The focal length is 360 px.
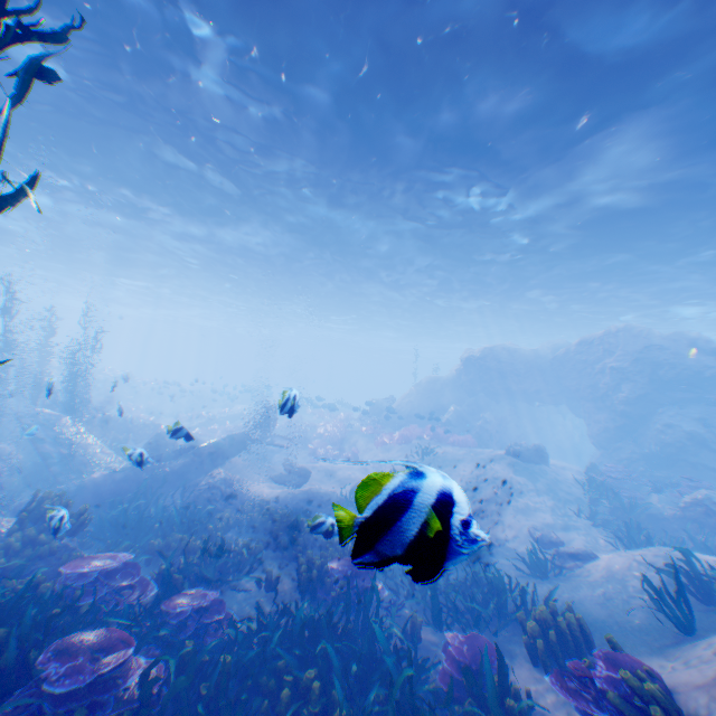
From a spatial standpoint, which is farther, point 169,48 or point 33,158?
point 33,158

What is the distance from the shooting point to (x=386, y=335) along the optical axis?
54.3m

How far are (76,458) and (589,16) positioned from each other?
19983mm

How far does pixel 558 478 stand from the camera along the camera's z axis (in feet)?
54.6

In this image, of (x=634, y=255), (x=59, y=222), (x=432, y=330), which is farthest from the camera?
(x=432, y=330)

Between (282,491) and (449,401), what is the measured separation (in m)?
16.0

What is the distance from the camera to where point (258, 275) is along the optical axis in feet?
93.2

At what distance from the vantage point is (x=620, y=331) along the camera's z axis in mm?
20609

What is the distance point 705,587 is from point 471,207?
13344 mm

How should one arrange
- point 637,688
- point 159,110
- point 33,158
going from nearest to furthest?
point 637,688 → point 159,110 → point 33,158

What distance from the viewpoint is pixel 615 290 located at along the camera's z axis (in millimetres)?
23078

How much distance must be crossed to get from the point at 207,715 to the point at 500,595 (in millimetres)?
6124

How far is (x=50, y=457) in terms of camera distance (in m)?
13.4

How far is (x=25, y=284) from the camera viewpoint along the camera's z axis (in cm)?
4322

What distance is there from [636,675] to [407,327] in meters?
41.8

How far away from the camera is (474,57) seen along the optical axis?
8.14 metres

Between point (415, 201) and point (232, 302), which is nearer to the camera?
point (415, 201)

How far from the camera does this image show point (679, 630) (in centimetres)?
592

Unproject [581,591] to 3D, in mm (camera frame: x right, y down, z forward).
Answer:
(5265, 5503, 8445)

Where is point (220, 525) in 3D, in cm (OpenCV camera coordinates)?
(-398, 485, 1039)

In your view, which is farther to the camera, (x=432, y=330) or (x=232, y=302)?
(x=432, y=330)

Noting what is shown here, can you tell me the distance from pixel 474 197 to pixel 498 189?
3.09 feet

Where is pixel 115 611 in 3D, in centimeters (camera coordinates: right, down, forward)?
(-436, 456, 645)
